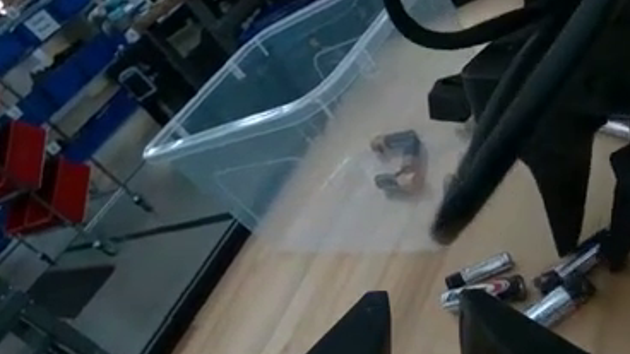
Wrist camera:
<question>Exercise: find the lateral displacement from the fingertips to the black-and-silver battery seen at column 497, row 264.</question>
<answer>right by 6.9 cm</answer>
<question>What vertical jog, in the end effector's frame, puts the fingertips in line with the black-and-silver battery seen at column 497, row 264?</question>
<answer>down by 8.6 cm</answer>
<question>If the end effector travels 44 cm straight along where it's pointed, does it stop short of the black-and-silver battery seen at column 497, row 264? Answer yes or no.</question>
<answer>no</answer>
